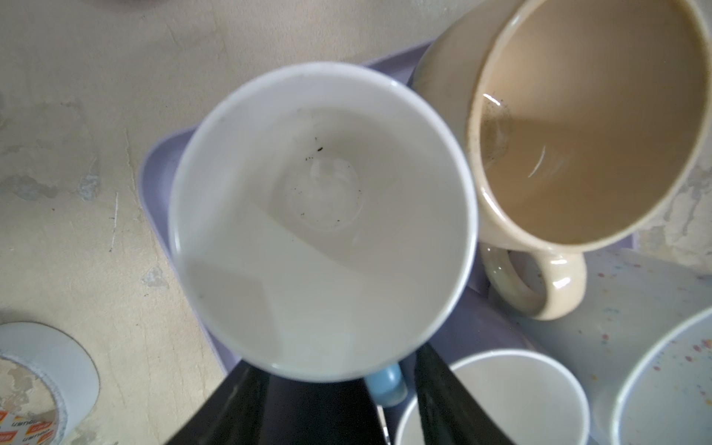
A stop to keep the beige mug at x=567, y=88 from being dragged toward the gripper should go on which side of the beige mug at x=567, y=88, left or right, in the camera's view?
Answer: left
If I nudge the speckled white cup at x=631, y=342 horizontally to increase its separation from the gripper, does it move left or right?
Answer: right
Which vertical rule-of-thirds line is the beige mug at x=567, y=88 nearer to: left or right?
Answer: right
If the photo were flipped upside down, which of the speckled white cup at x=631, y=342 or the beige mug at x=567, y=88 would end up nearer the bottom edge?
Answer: the beige mug
